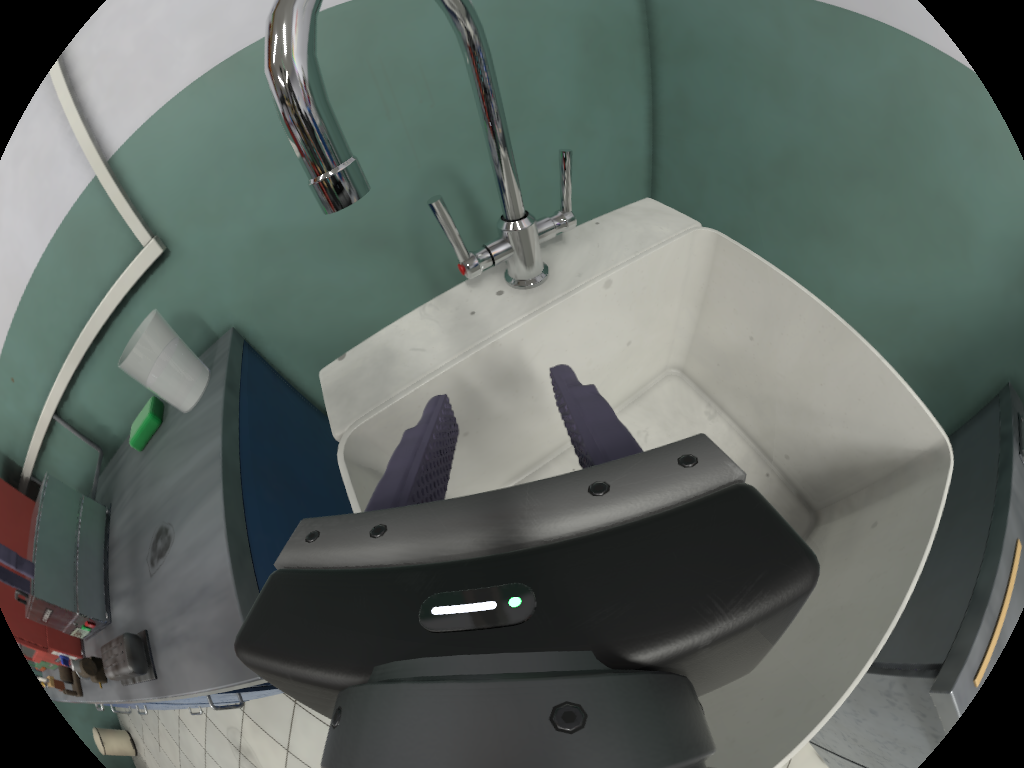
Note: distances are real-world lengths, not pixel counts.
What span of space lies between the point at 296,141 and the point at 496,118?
0.199 m

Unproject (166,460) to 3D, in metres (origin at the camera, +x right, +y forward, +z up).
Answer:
(-0.592, 0.348, -0.131)

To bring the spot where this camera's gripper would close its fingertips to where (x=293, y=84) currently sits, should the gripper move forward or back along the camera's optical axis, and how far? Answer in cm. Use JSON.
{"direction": "back", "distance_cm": 11.3}

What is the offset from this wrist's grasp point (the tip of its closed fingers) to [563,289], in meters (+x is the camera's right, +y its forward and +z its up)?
(0.062, 0.176, 0.114)

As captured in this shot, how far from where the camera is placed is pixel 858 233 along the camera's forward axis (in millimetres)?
377

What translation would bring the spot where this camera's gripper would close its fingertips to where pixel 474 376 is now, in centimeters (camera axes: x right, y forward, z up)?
(-3.5, 17.0, 1.7)

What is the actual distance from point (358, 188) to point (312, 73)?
5.9 centimetres

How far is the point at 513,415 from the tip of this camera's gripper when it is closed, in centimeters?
25.8

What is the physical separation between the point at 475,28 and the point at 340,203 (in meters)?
0.202

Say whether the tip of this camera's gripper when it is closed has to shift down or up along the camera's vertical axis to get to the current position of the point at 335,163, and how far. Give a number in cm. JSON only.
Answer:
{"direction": "up", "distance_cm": 10.1}

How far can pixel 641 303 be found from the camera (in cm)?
43.4

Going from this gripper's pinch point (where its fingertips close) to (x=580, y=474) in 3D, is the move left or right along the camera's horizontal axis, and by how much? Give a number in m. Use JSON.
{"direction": "right", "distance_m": 0.020}

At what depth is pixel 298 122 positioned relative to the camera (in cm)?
8.5

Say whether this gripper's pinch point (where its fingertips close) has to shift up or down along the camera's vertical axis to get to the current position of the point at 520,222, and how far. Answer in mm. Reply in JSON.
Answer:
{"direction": "up", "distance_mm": 171}

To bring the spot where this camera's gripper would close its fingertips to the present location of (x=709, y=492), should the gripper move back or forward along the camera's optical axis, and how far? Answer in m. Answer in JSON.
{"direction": "back", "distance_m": 0.130}

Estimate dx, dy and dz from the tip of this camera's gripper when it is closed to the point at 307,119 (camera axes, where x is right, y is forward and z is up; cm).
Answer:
(-7.5, -10.0, 11.3)

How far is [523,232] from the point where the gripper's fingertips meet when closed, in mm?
209

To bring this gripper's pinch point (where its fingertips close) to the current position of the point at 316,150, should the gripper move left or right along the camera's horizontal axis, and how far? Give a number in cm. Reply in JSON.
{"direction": "left", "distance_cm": 7.4}

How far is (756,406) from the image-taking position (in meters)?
0.469

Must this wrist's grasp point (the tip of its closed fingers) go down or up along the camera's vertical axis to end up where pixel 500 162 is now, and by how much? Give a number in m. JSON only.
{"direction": "up", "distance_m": 0.210}
